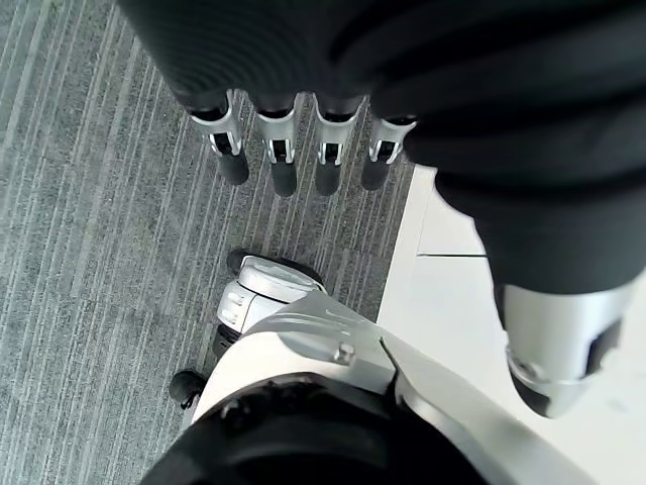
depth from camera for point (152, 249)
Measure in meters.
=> About 0.574 meters.
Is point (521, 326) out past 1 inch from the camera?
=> Yes.
